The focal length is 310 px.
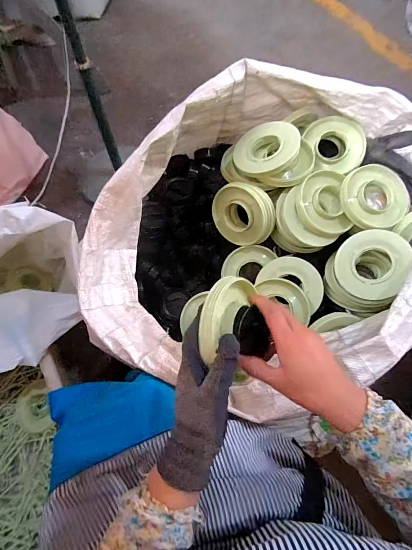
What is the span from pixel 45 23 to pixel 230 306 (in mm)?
1558

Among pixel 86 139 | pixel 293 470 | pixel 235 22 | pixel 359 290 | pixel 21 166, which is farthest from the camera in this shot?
pixel 235 22

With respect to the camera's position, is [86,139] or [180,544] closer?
[180,544]

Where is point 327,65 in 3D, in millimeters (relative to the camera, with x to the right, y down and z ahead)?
(601, -1031, 1541)

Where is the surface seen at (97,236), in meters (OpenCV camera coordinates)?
(-0.195, -0.068, 0.561)

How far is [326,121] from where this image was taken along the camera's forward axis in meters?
0.650

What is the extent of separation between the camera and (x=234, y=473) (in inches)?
16.42

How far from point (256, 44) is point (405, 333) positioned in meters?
1.905

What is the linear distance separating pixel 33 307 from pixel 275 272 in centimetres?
54.4

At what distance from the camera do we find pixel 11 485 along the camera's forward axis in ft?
2.583

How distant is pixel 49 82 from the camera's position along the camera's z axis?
1427 millimetres

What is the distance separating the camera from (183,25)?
1858mm

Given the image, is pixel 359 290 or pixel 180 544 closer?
pixel 180 544

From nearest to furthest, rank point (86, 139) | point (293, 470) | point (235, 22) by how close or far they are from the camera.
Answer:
1. point (293, 470)
2. point (86, 139)
3. point (235, 22)

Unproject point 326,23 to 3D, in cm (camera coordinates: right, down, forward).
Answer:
(73.2, -152.8, 190.0)

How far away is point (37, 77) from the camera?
139.1 cm

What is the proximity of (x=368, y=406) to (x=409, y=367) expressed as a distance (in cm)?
86.5

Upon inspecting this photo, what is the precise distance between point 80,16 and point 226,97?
5.840 ft

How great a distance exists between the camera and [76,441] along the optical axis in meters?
0.468

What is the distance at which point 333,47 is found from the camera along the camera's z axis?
1700 millimetres

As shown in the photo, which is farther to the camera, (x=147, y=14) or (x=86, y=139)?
(x=147, y=14)

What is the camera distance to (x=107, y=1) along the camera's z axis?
5.859 ft

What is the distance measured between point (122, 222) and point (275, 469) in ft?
1.556
